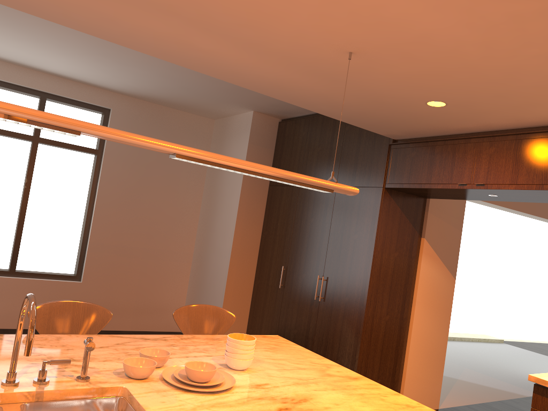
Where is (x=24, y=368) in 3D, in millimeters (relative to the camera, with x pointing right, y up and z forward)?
(-965, -630, 1834)

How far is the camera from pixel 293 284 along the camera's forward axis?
5.29 m

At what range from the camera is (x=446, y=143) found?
12.9ft

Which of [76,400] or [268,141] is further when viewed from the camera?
[268,141]

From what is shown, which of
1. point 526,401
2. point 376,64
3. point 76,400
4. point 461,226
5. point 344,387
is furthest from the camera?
point 526,401

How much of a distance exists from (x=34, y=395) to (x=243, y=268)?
4.25 meters

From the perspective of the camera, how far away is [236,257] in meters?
5.80

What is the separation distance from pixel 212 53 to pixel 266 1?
834 millimetres

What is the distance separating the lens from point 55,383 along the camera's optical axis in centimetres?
174

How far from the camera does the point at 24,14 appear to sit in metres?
3.82

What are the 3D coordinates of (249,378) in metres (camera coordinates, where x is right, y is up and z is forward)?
(-0.11, -0.78, 2.13)

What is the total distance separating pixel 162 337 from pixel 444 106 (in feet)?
7.64

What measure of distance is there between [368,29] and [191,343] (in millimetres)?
1841

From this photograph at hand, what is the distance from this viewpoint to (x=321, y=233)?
198 inches

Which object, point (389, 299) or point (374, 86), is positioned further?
point (389, 299)

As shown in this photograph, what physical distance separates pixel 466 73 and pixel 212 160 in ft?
4.97

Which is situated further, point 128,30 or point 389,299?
point 389,299

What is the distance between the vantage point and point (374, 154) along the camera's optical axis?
15.0 ft

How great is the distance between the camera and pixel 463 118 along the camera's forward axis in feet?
11.2

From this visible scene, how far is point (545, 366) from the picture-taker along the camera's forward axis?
802cm

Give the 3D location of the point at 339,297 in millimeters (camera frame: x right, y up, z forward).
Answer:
(643, -906, 4658)

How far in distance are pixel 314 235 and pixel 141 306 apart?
2.67 meters

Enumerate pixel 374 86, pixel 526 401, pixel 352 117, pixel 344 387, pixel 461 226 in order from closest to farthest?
pixel 344 387 → pixel 374 86 → pixel 352 117 → pixel 461 226 → pixel 526 401
